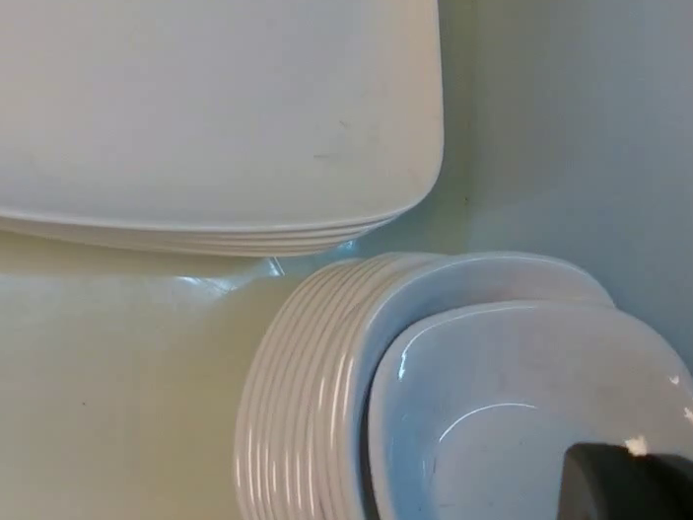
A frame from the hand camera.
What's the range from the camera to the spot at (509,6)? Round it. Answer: 41 centimetres.
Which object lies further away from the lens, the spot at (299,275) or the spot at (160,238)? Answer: The spot at (299,275).
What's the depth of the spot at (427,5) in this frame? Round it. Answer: 34 centimetres.
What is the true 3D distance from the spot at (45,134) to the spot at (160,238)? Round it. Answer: 5 centimetres.
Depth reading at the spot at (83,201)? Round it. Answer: 27 centimetres.
